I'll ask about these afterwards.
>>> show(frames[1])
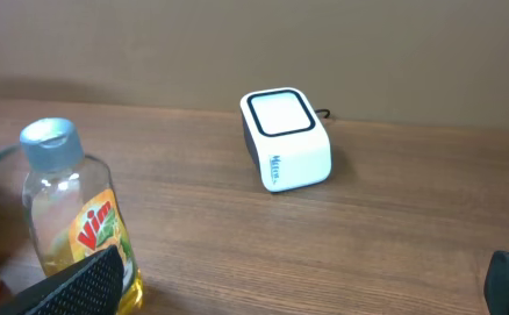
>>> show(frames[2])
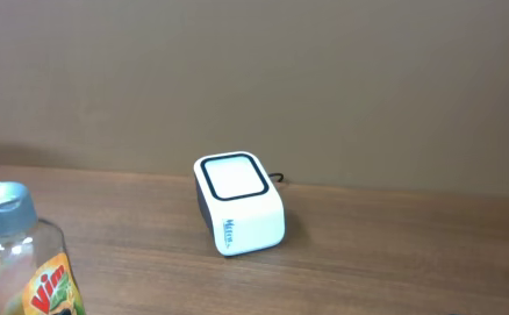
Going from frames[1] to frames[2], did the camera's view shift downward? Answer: no
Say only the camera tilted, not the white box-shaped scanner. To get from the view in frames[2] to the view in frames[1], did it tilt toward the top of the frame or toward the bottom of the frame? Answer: toward the bottom of the frame
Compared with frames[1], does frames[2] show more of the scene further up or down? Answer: up
